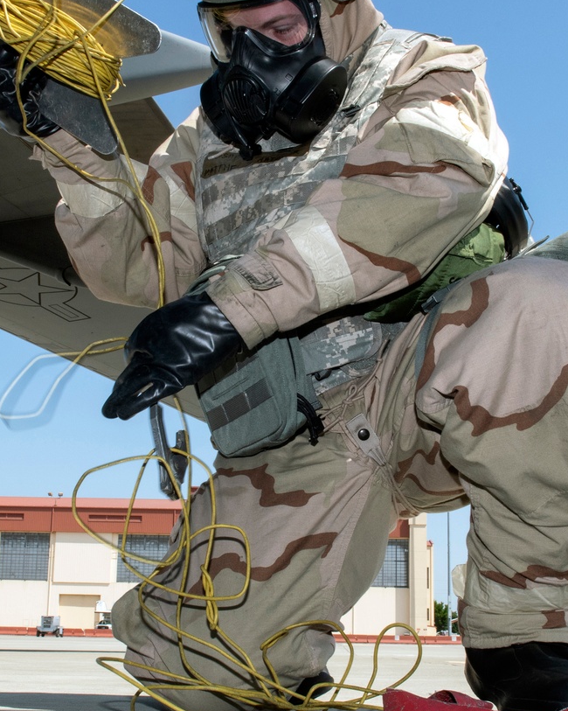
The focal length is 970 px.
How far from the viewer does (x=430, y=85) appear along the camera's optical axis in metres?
1.94

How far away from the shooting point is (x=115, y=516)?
2631 cm

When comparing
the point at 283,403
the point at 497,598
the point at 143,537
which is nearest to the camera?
the point at 497,598

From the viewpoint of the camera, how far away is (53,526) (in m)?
30.3

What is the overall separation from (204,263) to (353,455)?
2.08ft

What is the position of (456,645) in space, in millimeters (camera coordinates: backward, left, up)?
(-16045, -2866, -4813)

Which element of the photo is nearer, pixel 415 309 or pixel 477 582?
pixel 477 582

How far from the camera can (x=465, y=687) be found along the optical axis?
4.01 meters

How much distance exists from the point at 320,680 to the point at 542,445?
823 mm

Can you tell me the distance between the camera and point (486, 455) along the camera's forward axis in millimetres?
1634

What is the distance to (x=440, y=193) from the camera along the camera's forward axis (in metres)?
1.76

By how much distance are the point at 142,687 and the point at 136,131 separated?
2.79 metres

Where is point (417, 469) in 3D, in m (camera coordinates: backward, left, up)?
(-2.08, -0.29, -0.24)

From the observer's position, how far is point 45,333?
5905mm

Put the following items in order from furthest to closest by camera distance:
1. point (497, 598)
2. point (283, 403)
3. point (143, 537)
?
point (143, 537) > point (283, 403) > point (497, 598)

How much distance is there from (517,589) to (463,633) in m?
0.15

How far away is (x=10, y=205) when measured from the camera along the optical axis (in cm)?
474

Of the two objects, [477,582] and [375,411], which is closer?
[477,582]

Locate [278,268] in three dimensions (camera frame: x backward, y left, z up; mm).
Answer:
(-1687, 9, 151)

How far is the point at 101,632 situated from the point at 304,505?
24.4 meters

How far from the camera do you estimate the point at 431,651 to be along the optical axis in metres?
11.7

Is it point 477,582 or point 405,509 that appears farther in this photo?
point 405,509

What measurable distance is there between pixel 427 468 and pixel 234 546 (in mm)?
448
